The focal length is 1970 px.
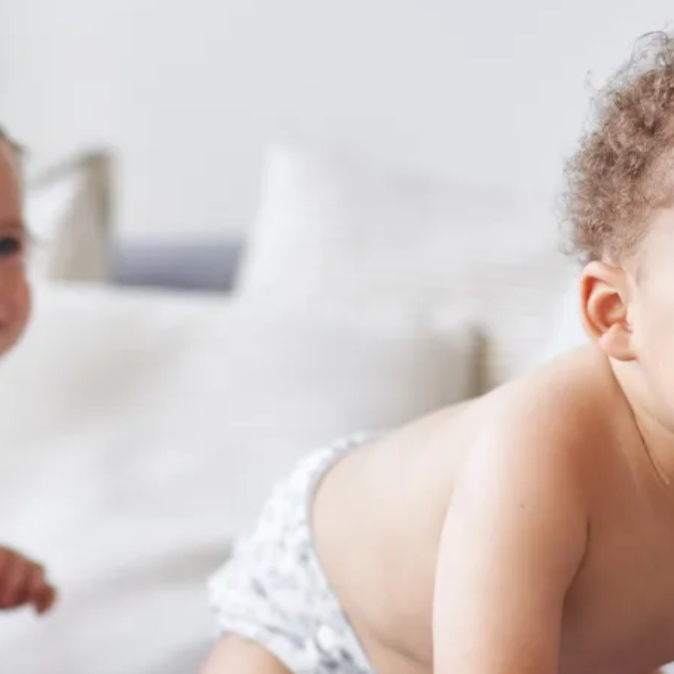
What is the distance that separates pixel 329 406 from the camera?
177cm

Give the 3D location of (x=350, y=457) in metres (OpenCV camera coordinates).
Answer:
(0.01, 0.08, 1.39)

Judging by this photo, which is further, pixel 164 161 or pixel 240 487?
pixel 164 161

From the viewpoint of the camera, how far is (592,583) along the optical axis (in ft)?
3.76

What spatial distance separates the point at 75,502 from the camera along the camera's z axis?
1733 mm

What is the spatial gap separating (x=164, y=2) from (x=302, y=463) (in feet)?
5.06

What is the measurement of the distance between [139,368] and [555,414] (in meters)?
0.74

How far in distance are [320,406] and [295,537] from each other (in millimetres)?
406

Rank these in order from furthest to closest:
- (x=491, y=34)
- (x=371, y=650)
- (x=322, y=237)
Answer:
(x=491, y=34) > (x=322, y=237) > (x=371, y=650)

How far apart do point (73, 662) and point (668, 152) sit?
0.75m

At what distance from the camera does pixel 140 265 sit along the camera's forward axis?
2211mm

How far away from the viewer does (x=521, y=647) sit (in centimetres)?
106

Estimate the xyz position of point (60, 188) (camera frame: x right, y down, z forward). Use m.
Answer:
(-0.29, -0.16, 2.08)

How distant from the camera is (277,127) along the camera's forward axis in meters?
2.84

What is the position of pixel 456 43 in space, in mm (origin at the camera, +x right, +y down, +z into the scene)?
(163, -401, 2765)

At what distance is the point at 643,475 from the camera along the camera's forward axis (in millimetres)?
1144

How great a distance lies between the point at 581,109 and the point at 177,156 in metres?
0.58

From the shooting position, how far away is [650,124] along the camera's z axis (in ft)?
3.55

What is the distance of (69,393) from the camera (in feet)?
5.86

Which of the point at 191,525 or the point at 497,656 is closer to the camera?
the point at 497,656

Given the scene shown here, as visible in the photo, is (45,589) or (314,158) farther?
(314,158)

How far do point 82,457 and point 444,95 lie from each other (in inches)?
45.8

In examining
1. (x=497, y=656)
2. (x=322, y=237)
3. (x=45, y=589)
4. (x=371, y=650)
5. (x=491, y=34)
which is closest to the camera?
(x=497, y=656)
